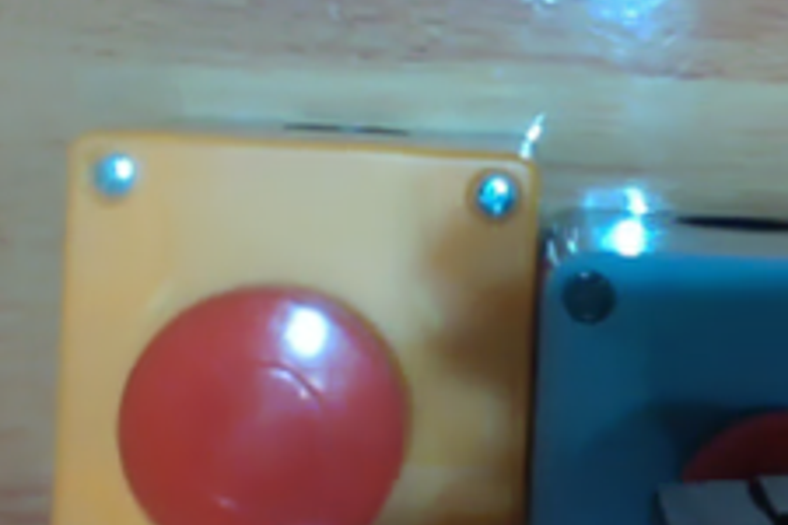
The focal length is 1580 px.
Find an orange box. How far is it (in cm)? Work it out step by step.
Position in the image: (292, 470)
Endpoints: (62, 379), (528, 401)
Size in pixels = sqrt((528 - 62)**2 + (401 - 379)**2) = 467 px
Actual size ~ 7.1 cm
Distance from the camera = focal length * actual size / size in pixels = 1580 * 7.1 / 467 = 24.0 cm
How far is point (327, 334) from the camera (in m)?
0.221
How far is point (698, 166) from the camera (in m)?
0.301
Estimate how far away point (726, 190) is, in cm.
30.1
